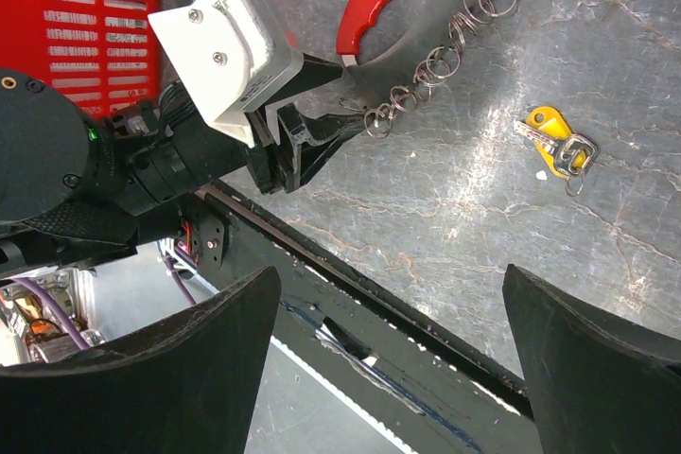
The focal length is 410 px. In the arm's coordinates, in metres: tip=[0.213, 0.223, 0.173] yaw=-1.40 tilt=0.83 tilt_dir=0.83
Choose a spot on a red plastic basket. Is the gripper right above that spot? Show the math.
Red plastic basket: pixel (80, 43)
Going straight down, the gripper lands at: (521, 201)
Offset right in the image ≈ -0.401 m
Offset up in the image ≈ 0.129 m
Image right, in the arm's axes = (cos(yaw), sin(yaw)) = (cos(-1.40), sin(-1.40)) = (0.170, -0.985)
Image up, in the arm's axes = (-sin(yaw), cos(yaw)) = (0.985, 0.170)
Move = offset right × image right + offset up × image up = -0.401 × (0.170, -0.985) + 0.129 × (0.985, 0.170) = (0.059, 0.417) m
New position = tip + move = (0.213, 0.223) + (0.059, 0.417) = (0.272, 0.640) m
Distance to move = √(0.059² + 0.417²) = 0.421 m
Lined up (within 0.02 m)? 0.421 ≥ 0.02, so no
